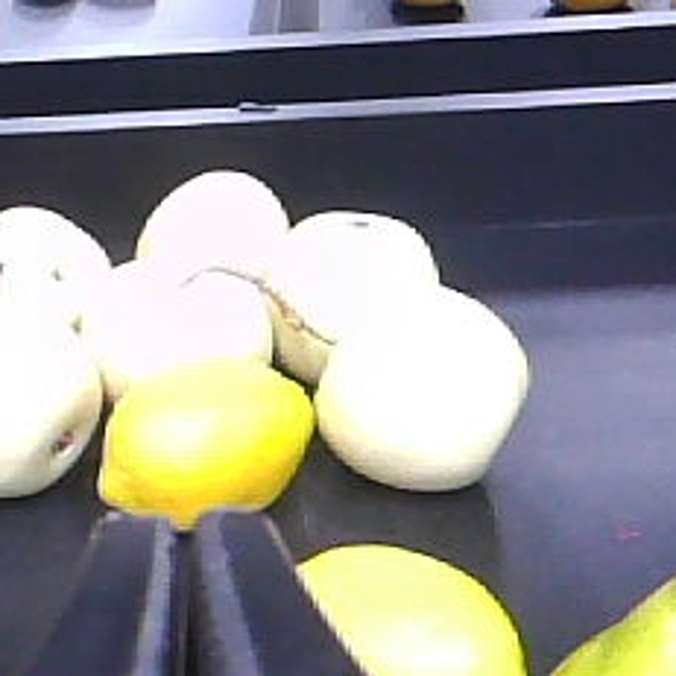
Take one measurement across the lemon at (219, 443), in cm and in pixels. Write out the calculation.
Actual size ≈ 7.8 cm
Endpoints: (103, 443), (305, 443)
Size in pixels = 305 − 103 = 202 px
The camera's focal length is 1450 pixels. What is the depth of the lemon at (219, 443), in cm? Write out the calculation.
Distance = focal length × actual size ÷ size in pixels = 1450 × 7.8 ÷ 202 = 56.0 cm
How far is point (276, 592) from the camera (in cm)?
10.2
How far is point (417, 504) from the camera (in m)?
0.58
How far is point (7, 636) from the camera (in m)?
0.53
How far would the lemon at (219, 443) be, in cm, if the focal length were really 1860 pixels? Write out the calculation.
Distance = focal length × actual size ÷ size in pixels = 1860 × 7.8 ÷ 202 = 71.8 cm
